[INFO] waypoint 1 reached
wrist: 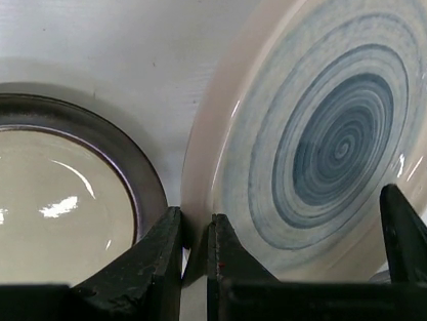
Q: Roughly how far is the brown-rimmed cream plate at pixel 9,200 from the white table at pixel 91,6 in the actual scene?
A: 150 mm
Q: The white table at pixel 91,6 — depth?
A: 278 mm
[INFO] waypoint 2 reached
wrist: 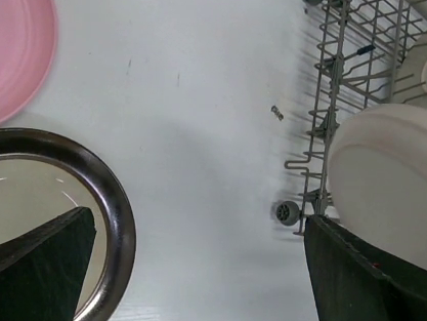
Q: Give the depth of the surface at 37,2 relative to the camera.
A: 373 mm
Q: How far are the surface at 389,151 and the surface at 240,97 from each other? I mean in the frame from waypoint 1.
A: 128 mm
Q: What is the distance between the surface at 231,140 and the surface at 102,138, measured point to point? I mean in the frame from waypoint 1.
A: 172 mm
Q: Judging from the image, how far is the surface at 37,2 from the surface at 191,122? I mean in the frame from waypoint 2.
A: 205 mm
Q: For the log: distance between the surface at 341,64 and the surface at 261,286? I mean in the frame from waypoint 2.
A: 329 mm
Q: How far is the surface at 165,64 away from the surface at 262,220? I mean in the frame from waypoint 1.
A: 182 mm
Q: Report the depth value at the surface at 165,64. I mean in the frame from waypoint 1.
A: 314 mm
